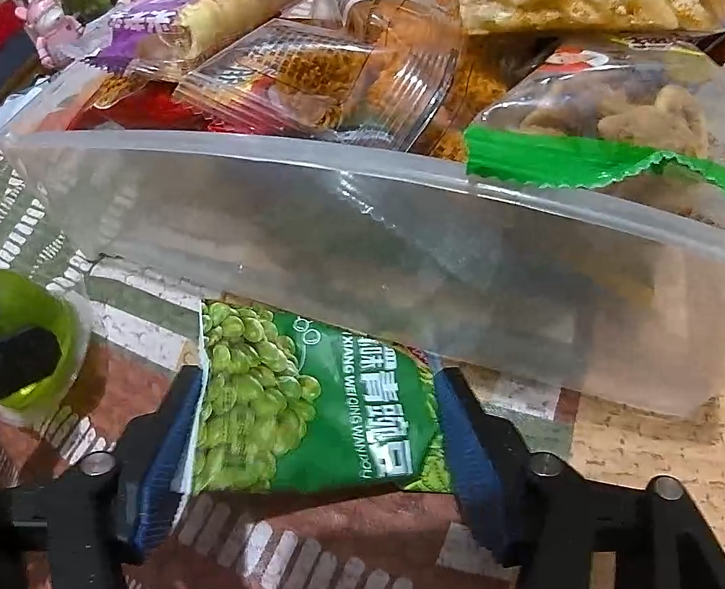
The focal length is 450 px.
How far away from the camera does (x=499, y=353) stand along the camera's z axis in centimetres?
12.1

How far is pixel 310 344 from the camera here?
0.120m

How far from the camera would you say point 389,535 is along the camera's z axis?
0.104 meters

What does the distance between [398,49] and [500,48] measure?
2.5 centimetres

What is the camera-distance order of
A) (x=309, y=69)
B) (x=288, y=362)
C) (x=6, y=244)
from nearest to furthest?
(x=309, y=69)
(x=288, y=362)
(x=6, y=244)

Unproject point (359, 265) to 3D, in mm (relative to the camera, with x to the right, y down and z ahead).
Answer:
(-1, -7, 107)

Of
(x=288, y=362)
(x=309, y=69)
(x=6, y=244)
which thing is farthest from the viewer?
(x=6, y=244)

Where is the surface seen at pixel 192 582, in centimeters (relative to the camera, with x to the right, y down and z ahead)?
(-4.5, 8.2, 10.0)

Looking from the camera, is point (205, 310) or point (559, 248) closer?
point (559, 248)

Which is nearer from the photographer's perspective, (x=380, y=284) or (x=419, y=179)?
(x=419, y=179)

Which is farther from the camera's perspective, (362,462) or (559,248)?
(362,462)

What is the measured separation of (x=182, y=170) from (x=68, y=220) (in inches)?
3.98

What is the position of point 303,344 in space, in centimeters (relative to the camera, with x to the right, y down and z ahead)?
(-1.6, 1.4, 12.0)

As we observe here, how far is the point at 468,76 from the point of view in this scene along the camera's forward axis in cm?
9.5

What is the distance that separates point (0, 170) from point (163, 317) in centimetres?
25.2

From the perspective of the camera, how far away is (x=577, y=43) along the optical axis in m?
0.077

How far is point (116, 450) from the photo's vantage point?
0.075 m

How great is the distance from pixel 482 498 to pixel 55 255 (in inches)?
8.63

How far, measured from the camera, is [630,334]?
87 mm

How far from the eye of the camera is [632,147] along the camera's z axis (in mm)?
65

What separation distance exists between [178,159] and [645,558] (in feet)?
0.410

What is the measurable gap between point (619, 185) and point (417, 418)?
7.4 centimetres

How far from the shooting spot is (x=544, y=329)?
0.100m
